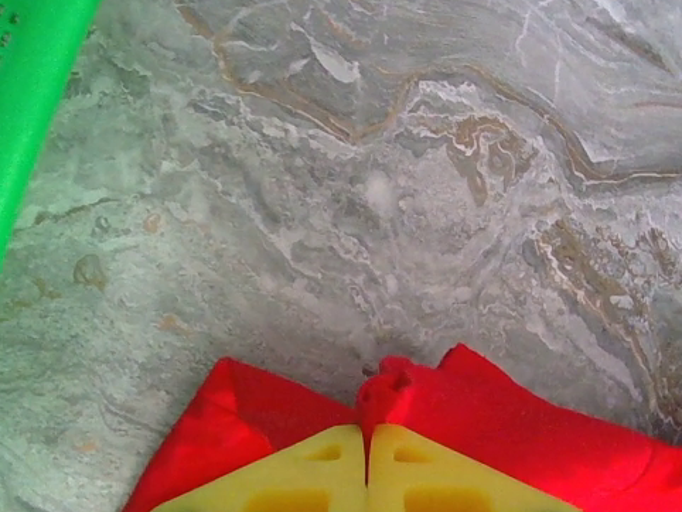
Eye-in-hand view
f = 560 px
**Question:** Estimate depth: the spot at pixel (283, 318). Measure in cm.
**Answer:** Approximately 26.8 centimeters.

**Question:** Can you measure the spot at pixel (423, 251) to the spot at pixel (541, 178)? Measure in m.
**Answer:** Approximately 0.084 meters.

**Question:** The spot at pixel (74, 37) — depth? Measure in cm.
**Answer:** Approximately 16.1 centimeters.

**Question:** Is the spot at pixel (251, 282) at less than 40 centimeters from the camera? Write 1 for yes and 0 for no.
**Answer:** 1

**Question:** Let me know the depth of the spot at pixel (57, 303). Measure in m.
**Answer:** Approximately 0.244 meters.

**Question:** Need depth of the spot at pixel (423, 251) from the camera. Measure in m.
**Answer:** Approximately 0.288 meters.

